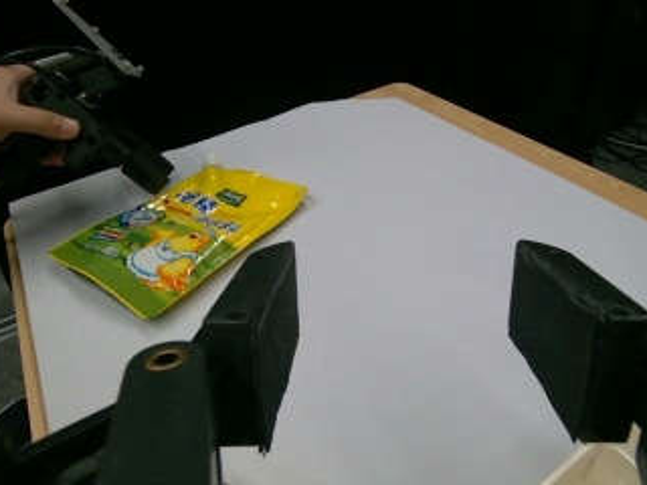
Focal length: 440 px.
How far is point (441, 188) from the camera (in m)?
0.47
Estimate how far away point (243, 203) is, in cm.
45.8
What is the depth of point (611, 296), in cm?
7.4
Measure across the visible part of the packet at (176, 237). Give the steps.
Physical size ~ 19.8 cm
Edge pixels: (99, 284), (274, 179)
Apparent size = sqrt((274 - 99)**2 + (284 - 179)**2) = 204 px
